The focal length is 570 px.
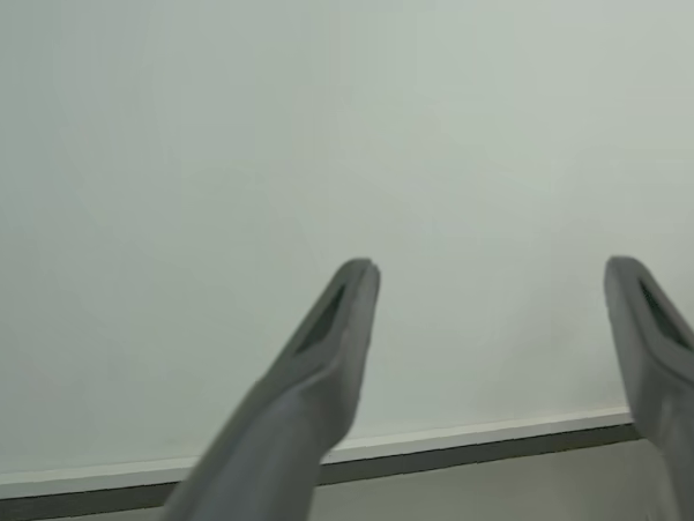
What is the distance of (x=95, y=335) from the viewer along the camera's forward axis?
25.40 inches

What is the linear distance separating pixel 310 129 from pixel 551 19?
27.7 centimetres

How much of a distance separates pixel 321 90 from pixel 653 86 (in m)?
0.383

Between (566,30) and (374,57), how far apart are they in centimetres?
20.9

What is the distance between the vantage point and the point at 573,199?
0.650 metres

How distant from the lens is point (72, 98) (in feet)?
1.759

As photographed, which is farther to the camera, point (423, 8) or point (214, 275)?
point (214, 275)

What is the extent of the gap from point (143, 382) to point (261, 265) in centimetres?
18.8

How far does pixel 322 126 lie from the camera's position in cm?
57.3

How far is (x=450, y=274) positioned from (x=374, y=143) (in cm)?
19.0

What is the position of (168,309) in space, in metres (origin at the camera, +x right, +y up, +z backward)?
(-0.181, -0.049, -0.642)

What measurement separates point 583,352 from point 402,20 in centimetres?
52.3

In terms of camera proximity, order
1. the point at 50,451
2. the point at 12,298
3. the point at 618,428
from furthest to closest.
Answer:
the point at 618,428, the point at 50,451, the point at 12,298

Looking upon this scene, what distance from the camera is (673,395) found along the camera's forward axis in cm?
7.0

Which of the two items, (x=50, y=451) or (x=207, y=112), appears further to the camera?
(x=50, y=451)

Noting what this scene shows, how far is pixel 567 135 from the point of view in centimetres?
61.1

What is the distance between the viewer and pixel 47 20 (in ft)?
1.657

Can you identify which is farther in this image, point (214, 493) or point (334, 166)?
point (334, 166)

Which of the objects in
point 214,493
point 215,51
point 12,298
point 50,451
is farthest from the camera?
point 50,451

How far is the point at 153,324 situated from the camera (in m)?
0.649

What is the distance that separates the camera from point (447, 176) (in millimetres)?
615

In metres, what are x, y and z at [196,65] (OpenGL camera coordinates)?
(-0.131, 0.175, -0.534)

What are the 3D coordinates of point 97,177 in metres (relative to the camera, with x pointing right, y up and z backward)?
(-0.223, 0.077, -0.571)
